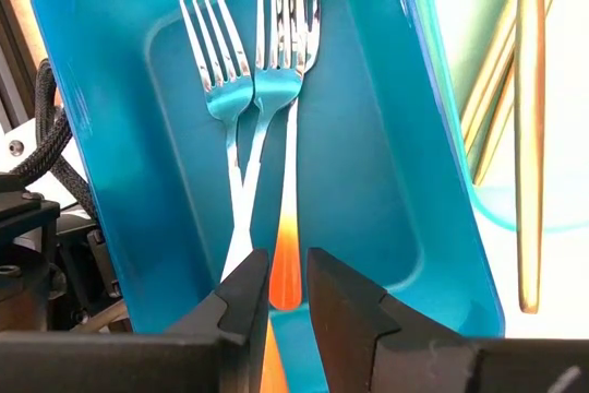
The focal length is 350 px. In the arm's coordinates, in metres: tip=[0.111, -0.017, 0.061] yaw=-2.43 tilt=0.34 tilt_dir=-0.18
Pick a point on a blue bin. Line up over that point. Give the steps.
Blue bin: at (359, 176)
Where the gripper would land: (305, 223)
Offset right in the image ≈ 0.027 m
Offset up in the image ≈ 0.024 m
Image right, in the arm's axes = (cos(yaw), sin(yaw)) = (cos(-2.43), sin(-2.43)) = (-0.757, -0.653)
Image up, in the arm's axes = (-sin(yaw), cos(yaw)) = (0.653, -0.757)
Move = offset right × image right + offset up × image up = 0.027 × (-0.757, -0.653) + 0.024 × (0.653, -0.757) = (-0.005, -0.036) m
Goal = tip + move = (0.111, -0.017) + (-0.005, -0.036) = (0.106, -0.053) m
Distance to move = √((-0.005)² + (-0.036)²) = 0.036 m
Lined up to begin with (within 0.02 m)? 0.036 ≥ 0.02, so no
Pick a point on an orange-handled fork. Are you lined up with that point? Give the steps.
Orange-handled fork: at (290, 164)
Where the gripper would land: (305, 223)
Offset right in the image ≈ -0.007 m
Offset up in the image ≈ 0.030 m
Image right, in the arm's axes = (cos(yaw), sin(yaw)) = (cos(-2.43), sin(-2.43)) = (-0.757, -0.653)
Image up, in the arm's axes = (-sin(yaw), cos(yaw)) = (0.653, -0.757)
Move = offset right × image right + offset up × image up = -0.007 × (-0.757, -0.653) + 0.030 × (0.653, -0.757) = (0.025, -0.018) m
Goal = tip + move = (0.111, -0.017) + (0.025, -0.018) = (0.136, -0.035) m
Distance to move = √(0.025² + (-0.018)²) = 0.031 m
Lined up (within 0.02 m)? 0.031 ≥ 0.02, so no
